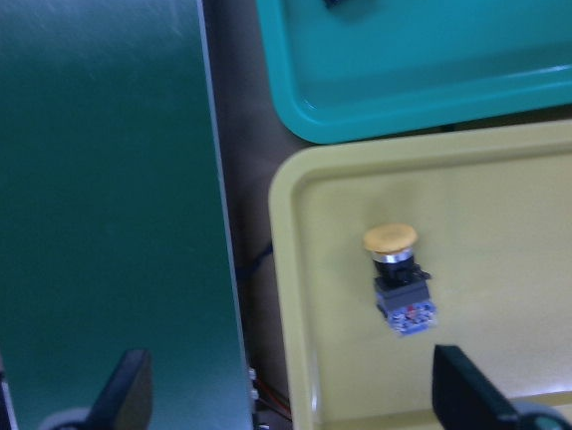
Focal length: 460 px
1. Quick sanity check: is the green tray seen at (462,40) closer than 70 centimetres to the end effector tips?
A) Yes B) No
A
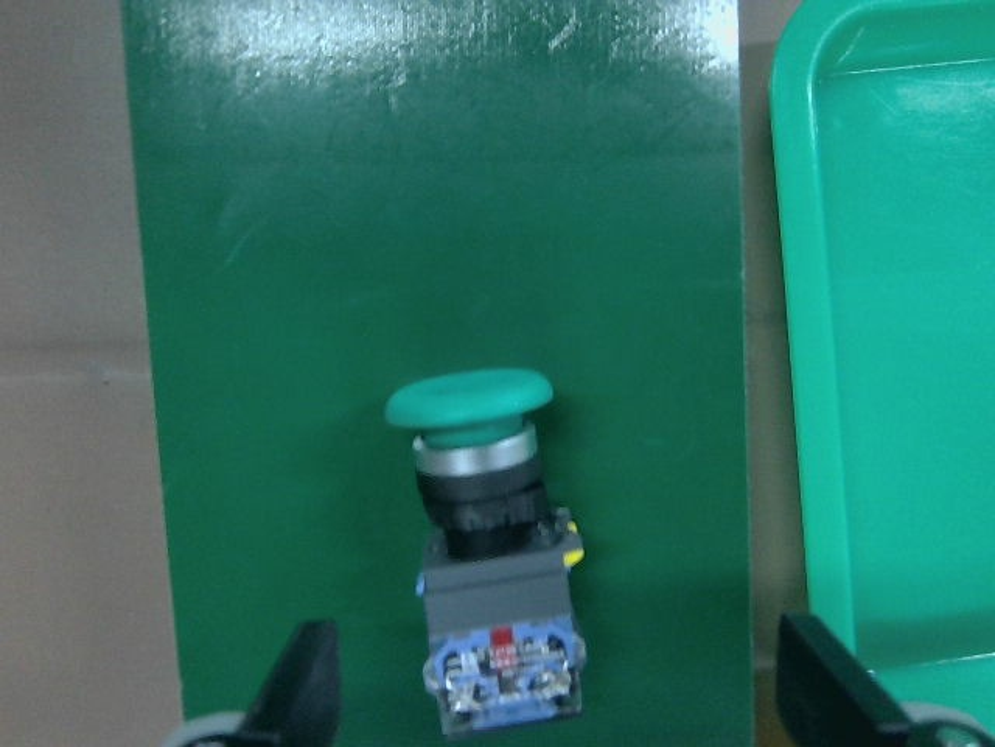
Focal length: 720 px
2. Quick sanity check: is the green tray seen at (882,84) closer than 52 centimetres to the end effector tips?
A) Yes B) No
A
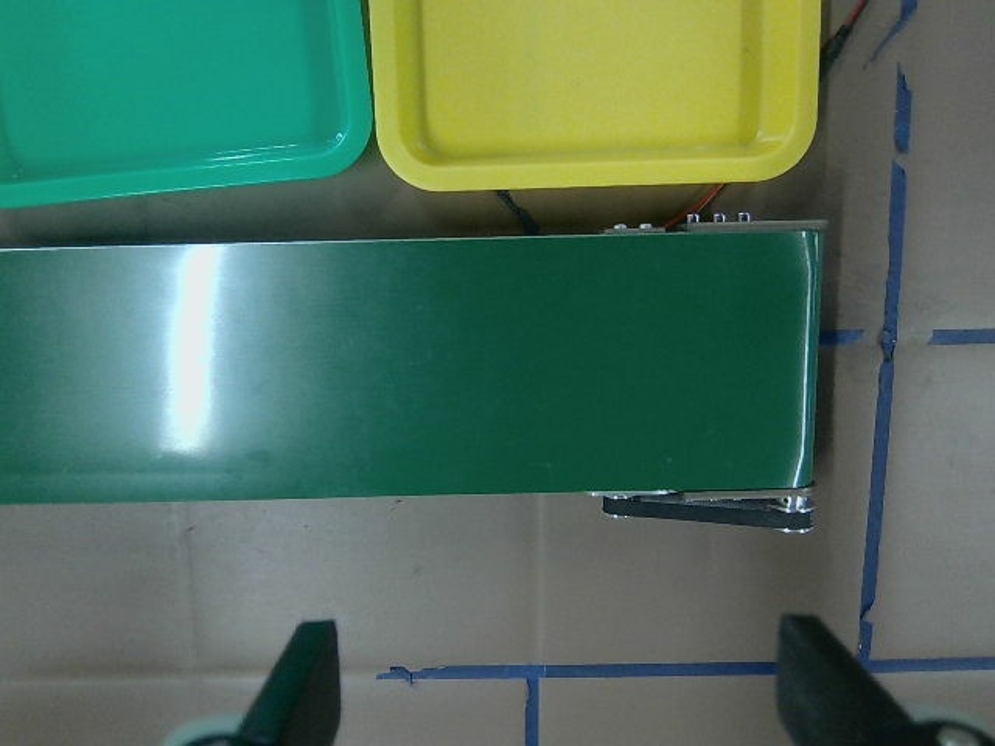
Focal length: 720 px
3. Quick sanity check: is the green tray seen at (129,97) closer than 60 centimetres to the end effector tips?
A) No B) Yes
B
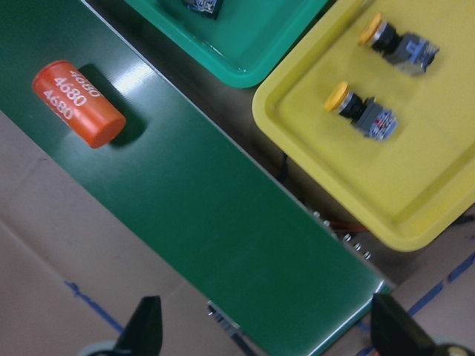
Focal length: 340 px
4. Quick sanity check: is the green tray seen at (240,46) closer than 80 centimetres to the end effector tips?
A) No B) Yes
B
